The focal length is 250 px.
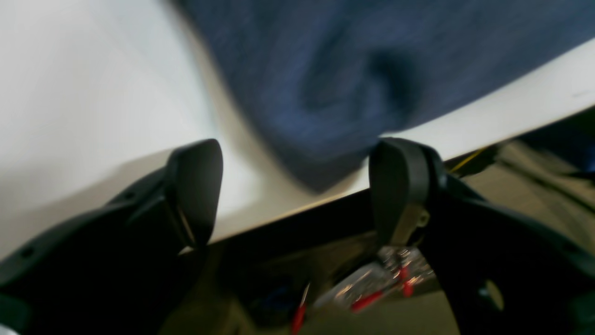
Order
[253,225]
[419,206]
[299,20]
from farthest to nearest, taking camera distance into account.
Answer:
[253,225], [299,20], [419,206]

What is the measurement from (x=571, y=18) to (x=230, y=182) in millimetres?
179

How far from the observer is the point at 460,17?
111mm

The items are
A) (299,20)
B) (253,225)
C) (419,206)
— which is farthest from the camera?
(253,225)

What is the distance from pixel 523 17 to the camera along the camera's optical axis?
111 mm

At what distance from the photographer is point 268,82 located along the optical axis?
0.114 m

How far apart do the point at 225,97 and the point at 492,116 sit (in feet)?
0.443

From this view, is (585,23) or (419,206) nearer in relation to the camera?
(419,206)

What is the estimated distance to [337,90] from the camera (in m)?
0.117

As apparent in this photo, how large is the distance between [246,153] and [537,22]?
0.489 feet

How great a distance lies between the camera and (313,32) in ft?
0.350

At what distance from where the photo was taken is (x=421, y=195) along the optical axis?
0.239 feet

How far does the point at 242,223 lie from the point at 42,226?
11.8 centimetres

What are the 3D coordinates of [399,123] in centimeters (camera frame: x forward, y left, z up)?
(12.6, -4.8, 2.3)

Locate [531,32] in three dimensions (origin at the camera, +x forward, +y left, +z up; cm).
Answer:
(11.2, -10.3, 6.2)

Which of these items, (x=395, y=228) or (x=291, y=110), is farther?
(x=291, y=110)

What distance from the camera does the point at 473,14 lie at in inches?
4.36

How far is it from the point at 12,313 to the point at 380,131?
12.8 centimetres

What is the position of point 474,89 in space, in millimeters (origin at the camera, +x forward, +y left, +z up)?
(120, -83, 39)

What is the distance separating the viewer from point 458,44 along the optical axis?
11.4 centimetres

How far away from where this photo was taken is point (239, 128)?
13.0cm
